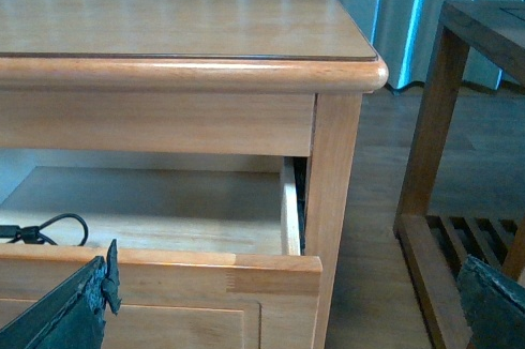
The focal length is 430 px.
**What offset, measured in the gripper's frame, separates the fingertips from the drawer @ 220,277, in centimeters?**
left by 2.2 cm / down by 12.8 cm / forward by 12.8 cm

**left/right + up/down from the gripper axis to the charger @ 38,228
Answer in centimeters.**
left by 22.0 cm / down by 20.3 cm

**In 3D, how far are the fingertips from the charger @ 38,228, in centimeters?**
roughly 40.7 cm

